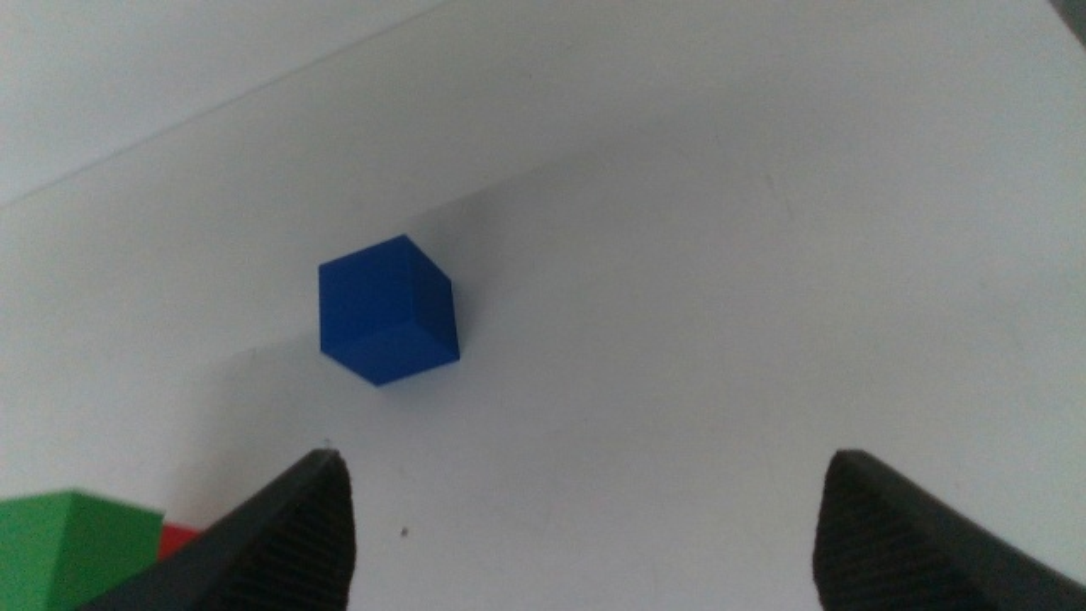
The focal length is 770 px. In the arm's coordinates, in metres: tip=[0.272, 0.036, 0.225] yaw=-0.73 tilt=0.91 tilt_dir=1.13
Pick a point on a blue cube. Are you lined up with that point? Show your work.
Blue cube: at (389, 311)
Going straight down, the gripper lands: below the picture
Error right in the picture ≈ -0.148 m
Error up in the picture ≈ 0.146 m
Picture right, in the arm's axes = (cos(yaw), sin(yaw)) = (cos(-0.73), sin(-0.73)) = (0.745, -0.667)
Picture up, in the arm's axes = (-sin(yaw), cos(yaw)) = (0.667, 0.745)
Move = error right × picture right + error up × picture up = -0.148 × (0.745, -0.667) + 0.146 × (0.667, 0.745) = (-0.013, 0.207) m
New position = tip + move = (0.272, 0.036) + (-0.013, 0.207) = (0.259, 0.243) m
Distance to move = √((-0.013)² + 0.207²) = 0.207 m
Lined up (within 0.02 m)? 0.207 ≥ 0.02, so no
